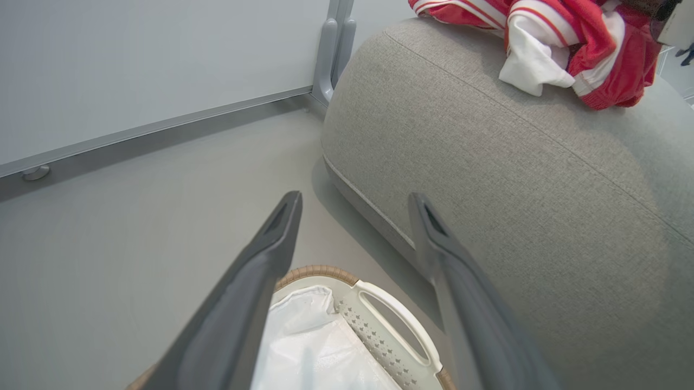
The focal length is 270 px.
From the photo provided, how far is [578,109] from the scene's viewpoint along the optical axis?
26.4 cm

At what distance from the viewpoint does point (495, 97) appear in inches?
10.79

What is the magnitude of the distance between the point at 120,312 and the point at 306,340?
247mm

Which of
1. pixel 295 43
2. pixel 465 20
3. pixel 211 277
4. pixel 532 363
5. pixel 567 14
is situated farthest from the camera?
pixel 295 43

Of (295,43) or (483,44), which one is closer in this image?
(483,44)

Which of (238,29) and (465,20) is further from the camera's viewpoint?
(238,29)

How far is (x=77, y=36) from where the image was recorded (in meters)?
0.308

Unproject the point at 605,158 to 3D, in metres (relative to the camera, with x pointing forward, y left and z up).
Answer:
(0.238, -0.240, 0.025)

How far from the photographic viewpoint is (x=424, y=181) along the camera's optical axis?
0.325 m

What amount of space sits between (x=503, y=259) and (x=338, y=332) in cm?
21.5

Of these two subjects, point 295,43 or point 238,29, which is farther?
point 295,43

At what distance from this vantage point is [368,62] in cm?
34.4

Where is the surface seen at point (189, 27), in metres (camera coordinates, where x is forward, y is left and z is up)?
(0.397, 0.247, 0.244)

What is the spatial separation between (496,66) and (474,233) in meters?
0.190

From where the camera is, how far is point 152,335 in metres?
0.322

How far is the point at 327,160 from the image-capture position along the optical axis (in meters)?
0.452

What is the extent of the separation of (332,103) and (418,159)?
0.573 feet

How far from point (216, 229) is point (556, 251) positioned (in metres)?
0.463

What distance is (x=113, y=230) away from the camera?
388 mm

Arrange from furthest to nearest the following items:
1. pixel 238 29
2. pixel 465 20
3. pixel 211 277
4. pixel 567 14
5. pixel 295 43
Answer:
pixel 295 43 → pixel 238 29 → pixel 211 277 → pixel 465 20 → pixel 567 14

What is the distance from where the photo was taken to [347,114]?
1.241 feet

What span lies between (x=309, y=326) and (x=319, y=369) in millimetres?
48

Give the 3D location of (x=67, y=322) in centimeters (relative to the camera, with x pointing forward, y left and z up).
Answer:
(30.2, 35.1, -17.1)
